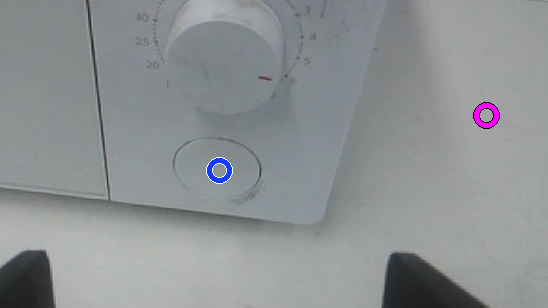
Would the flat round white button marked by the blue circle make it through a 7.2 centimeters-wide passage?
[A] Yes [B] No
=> [A] Yes
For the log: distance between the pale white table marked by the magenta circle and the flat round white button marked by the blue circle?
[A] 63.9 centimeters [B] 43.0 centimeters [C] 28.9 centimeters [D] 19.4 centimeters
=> [D] 19.4 centimeters
